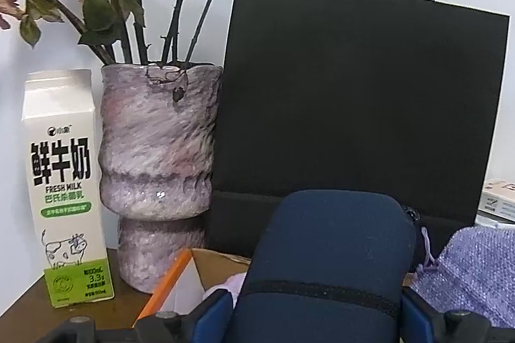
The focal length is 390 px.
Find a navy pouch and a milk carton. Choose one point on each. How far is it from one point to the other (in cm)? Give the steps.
Navy pouch: pixel (327, 264), depth ≈ 14.4 cm
Milk carton: pixel (66, 190), depth ≈ 31.4 cm
Gap across the image ≈ 23.7 cm
Depth gap = 31.4 − 14.4 = 17.0 cm
Distance = √(gap across the image² + depth gap²) = √(23.7² + 17.0²) = 29.2 cm
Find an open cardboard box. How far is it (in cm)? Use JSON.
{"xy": [182, 285], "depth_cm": 32.6}
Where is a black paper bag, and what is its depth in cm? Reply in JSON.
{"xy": [358, 100], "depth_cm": 33.6}
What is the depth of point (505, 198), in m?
0.379
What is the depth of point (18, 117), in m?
0.445
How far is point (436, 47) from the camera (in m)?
0.316
